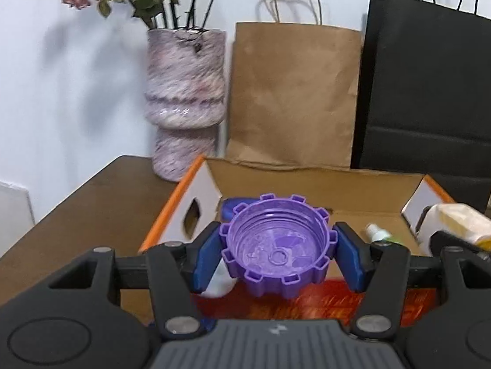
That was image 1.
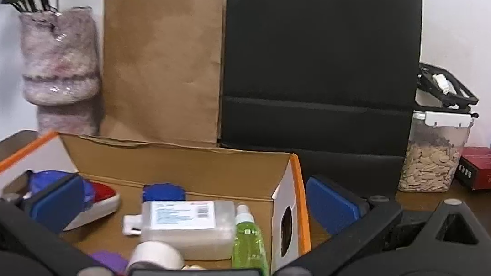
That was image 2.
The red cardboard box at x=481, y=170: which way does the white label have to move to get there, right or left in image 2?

right

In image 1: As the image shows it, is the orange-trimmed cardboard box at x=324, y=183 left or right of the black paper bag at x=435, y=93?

left

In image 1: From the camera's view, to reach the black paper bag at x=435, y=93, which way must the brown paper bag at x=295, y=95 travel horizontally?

right

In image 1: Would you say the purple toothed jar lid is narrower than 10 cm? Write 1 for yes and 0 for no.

1

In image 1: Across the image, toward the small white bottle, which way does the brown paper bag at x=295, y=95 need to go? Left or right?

right

